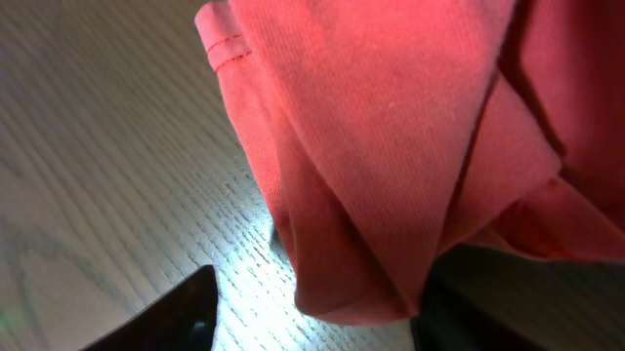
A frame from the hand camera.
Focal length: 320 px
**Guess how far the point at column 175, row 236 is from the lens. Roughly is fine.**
Roughly 13cm.

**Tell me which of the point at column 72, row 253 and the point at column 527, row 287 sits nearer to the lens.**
The point at column 527, row 287.

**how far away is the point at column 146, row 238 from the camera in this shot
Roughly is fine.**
Roughly 13cm.

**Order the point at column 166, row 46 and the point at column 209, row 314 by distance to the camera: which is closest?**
The point at column 209, row 314.

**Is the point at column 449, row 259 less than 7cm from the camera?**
No.

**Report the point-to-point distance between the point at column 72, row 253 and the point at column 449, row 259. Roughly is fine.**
Roughly 16cm.

